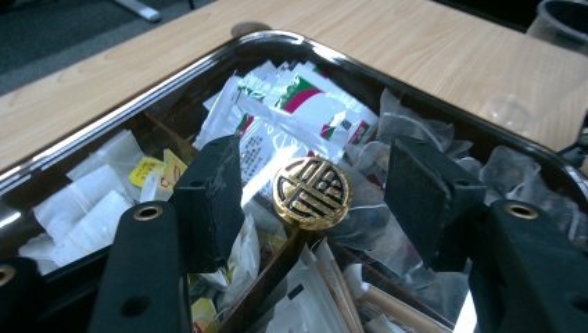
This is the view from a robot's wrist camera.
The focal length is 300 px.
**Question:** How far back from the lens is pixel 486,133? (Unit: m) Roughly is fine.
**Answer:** ~0.19 meters

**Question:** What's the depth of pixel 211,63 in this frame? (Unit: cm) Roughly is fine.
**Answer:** ~22 centimeters

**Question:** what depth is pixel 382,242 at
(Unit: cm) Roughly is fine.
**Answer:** ~14 centimeters

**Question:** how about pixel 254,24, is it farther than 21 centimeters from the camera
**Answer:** Yes

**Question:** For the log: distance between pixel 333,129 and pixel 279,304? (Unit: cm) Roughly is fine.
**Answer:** ~11 centimeters

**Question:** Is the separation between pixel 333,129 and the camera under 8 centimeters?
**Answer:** No

